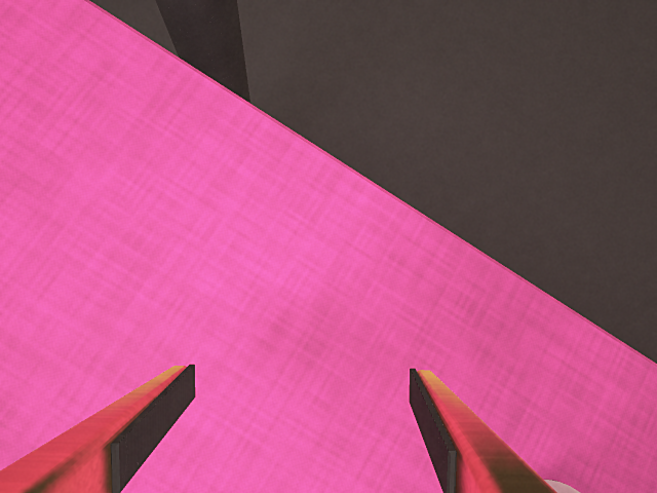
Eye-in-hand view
Projected onto the approach axis, the distance from the fingertips to the spot at [8, 315] comes to 3.3 centimetres.
In the camera picture, the vertical way to aim at the spot at [59, 215] is up.
In the wrist camera image, the vertical offset of the spot at [410, 232] from the gripper's pointing line is 4.0 centimetres up.
Horizontally, the spot at [410, 232] is offset from the gripper to the right.
The arm's lateral step to align the jaws with the spot at [8, 315] is 11.2 centimetres to the left.
The sideways correction needed to align the end effector with the spot at [59, 215] is 9.7 centimetres to the left.
Ignoring sideways offset, the spot at [410, 232] is ahead of the fingertips along the gripper's axis by 6.3 centimetres.
